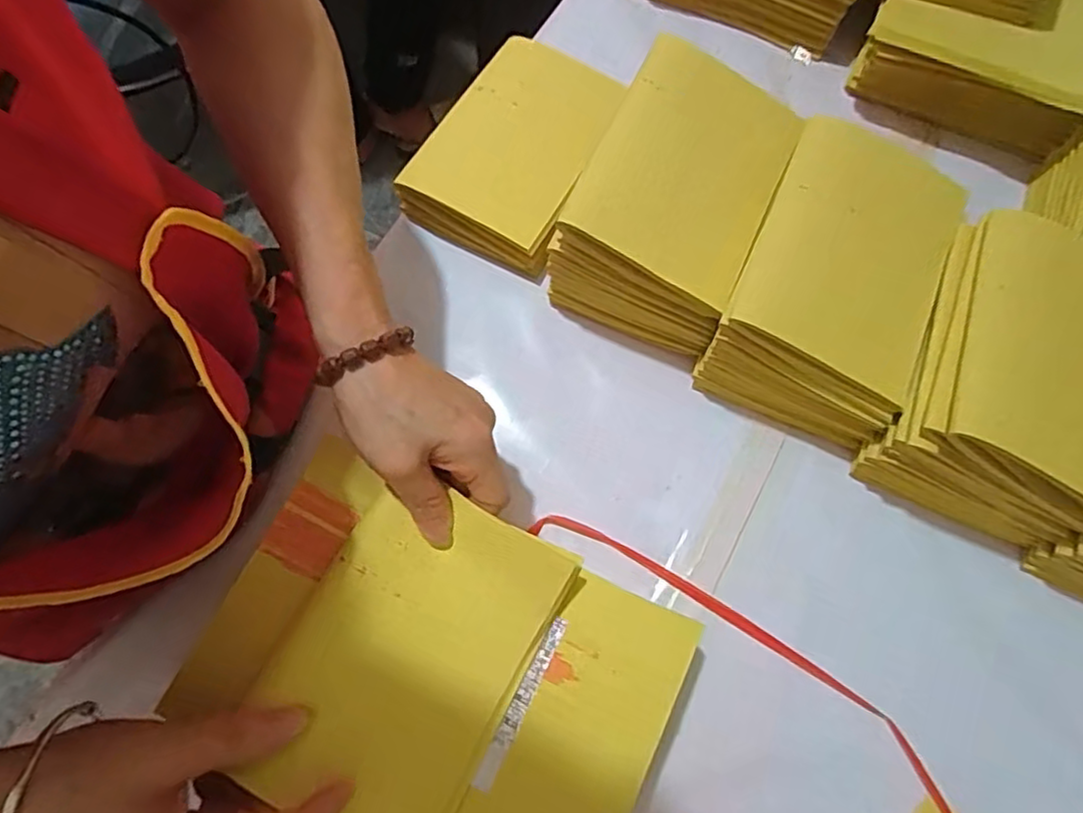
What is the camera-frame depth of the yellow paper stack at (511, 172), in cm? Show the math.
Edge pixels: (553, 49), (459, 246)
True size across the line of sight ≈ 16.1 cm
Size in the image = √((553 − 459)² + (246 − 49)²) = 218 px
Focal length ≈ 630 px
Distance = focal length × true size / size in the image = 630 × 16.1 / 218 = 46.5 cm
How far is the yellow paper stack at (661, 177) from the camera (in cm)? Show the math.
Edge pixels: (727, 66), (612, 330)
True size across the line of sight ≈ 19.2 cm
Size in the image = √((727 − 612)² + (330 − 66)²) = 288 px
Distance = focal length × true size / size in the image = 630 × 19.2 / 288 = 42.0 cm
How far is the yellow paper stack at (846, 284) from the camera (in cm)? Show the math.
Edge pixels: (907, 150), (782, 425)
True size across the line of sight ≈ 19.7 cm
Size in the image = √((907 − 782)² + (425 − 150)²) = 302 px
Distance = focal length × true size / size in the image = 630 × 19.7 / 302 = 41.1 cm
